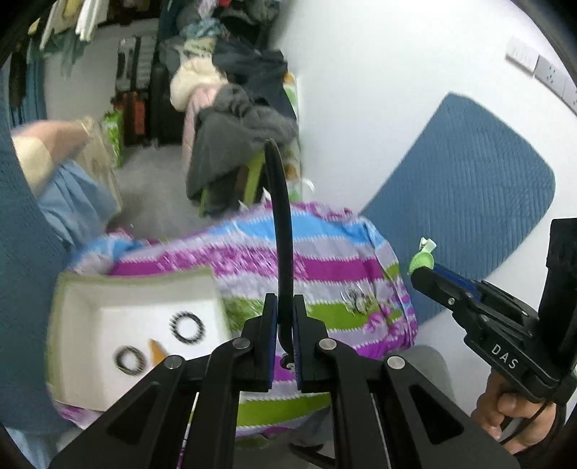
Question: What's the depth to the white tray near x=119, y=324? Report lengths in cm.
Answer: Maybe 28 centimetres.

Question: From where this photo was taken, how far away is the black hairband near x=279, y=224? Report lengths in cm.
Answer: It's 10 centimetres away.

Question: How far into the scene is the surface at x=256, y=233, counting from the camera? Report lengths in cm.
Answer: It's 49 centimetres away.

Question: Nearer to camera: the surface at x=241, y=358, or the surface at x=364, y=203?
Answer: Going with the surface at x=241, y=358.

